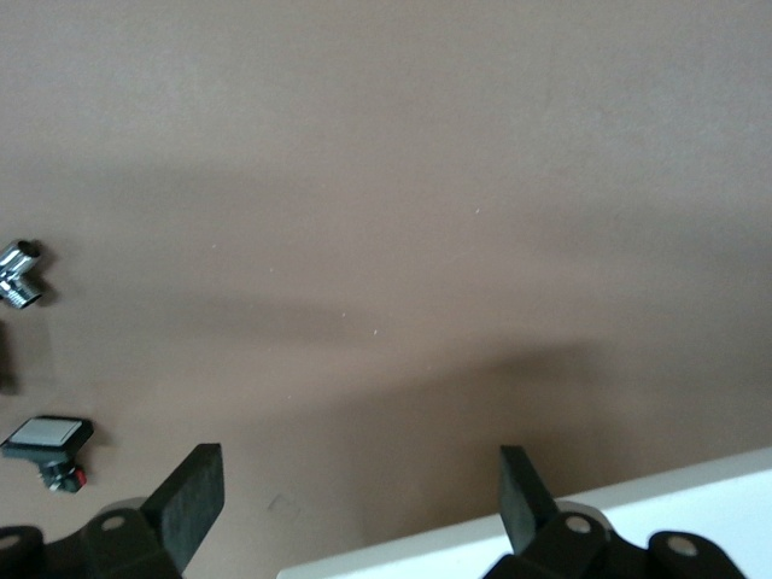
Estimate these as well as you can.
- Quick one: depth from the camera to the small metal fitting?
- 314 mm
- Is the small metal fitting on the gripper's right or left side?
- left
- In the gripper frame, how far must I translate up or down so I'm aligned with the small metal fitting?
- up: 75 mm
